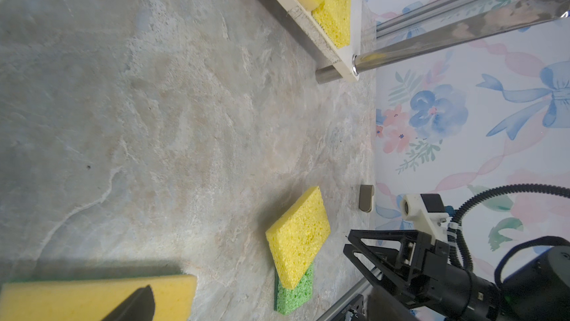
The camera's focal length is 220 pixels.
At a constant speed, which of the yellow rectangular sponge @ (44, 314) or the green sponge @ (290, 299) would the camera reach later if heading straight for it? the green sponge
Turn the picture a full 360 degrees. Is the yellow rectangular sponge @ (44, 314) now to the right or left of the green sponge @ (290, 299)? left
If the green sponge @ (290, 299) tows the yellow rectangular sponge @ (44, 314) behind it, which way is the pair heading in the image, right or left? right
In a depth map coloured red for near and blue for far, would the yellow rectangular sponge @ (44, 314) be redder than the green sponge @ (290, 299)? yes
